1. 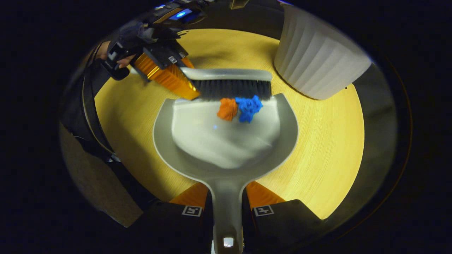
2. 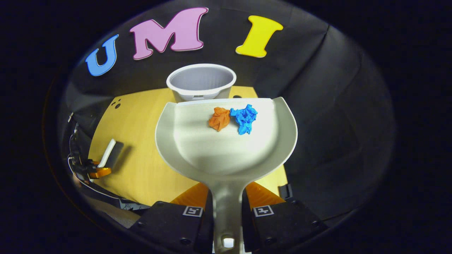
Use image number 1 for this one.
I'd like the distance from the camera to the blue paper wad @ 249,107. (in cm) about 18.0cm
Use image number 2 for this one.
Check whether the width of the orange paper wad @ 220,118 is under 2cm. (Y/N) N
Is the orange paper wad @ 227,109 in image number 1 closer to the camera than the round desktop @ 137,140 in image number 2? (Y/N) Y
